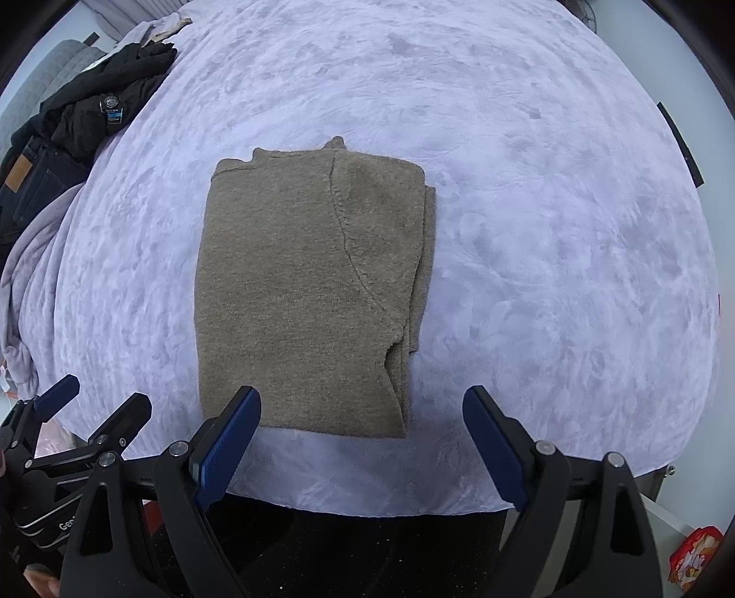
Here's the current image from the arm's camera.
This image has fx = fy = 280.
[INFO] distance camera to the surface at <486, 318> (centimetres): 21.8
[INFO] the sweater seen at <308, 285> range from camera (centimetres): 22.6
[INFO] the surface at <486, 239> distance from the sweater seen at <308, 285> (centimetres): 16.1
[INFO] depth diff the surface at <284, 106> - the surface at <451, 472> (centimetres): 8.1
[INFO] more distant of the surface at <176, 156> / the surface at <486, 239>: surface at <176, 156>
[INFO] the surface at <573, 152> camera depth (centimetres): 21.9
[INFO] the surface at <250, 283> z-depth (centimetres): 23.4
